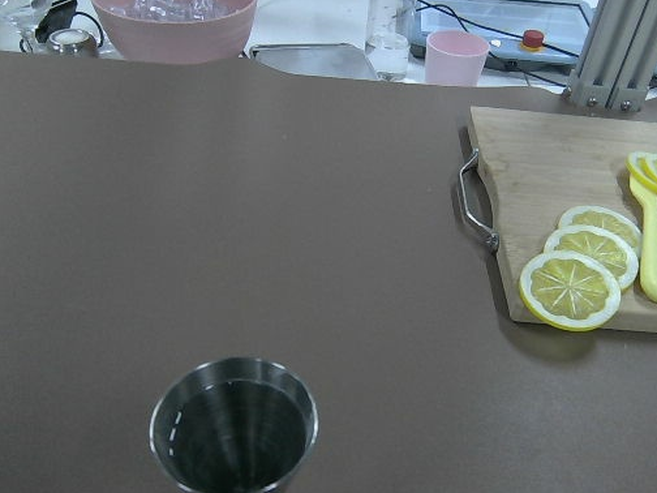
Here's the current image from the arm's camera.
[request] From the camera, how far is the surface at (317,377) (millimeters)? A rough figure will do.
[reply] 327 millimeters
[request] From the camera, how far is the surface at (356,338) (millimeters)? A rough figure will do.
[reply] 349 millimeters
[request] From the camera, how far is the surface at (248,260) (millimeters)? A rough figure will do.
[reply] 395 millimeters
